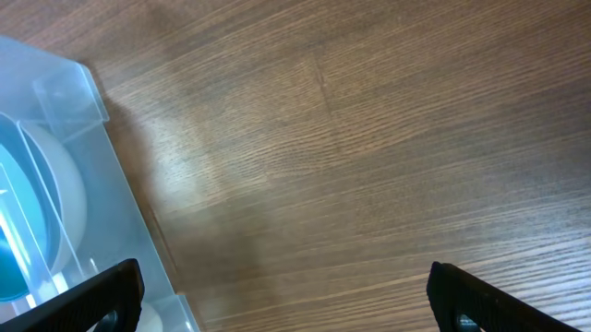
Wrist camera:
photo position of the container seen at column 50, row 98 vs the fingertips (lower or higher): Higher
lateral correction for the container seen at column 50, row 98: Left
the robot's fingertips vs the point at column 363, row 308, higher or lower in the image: Higher
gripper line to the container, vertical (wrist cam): 0.6 in up
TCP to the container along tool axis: 7.4 in
